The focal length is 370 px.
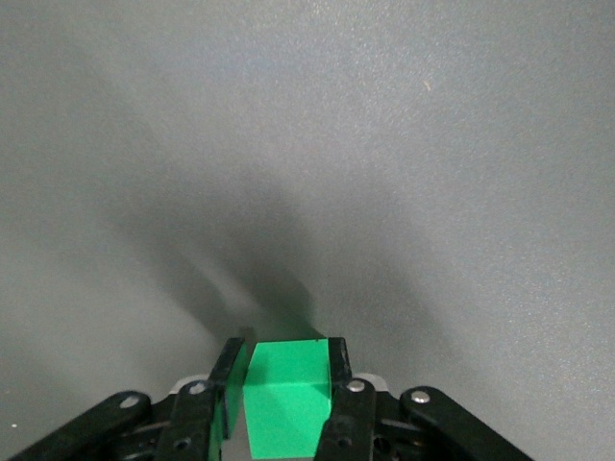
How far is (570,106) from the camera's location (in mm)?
147

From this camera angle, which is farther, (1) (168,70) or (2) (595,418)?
(2) (595,418)

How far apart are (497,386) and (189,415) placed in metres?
0.143

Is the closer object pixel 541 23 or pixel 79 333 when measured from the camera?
pixel 541 23

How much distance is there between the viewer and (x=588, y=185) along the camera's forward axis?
0.153m

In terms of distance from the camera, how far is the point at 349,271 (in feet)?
0.540

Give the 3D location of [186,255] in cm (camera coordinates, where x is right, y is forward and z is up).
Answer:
(-5.5, 16.5, -0.9)

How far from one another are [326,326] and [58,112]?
14.6cm

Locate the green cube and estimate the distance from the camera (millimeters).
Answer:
(288, 399), 138 millimeters

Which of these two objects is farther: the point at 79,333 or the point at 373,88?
the point at 79,333

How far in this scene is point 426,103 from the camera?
0.149m

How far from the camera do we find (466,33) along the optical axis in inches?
5.63

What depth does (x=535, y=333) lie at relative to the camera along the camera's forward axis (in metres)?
0.168

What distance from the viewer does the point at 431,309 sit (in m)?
0.167

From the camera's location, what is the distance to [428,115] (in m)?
0.150

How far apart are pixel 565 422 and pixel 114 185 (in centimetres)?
23.4

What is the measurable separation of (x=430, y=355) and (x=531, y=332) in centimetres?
4.7

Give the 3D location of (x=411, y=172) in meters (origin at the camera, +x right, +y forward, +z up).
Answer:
(0.042, 0.155, 0.026)
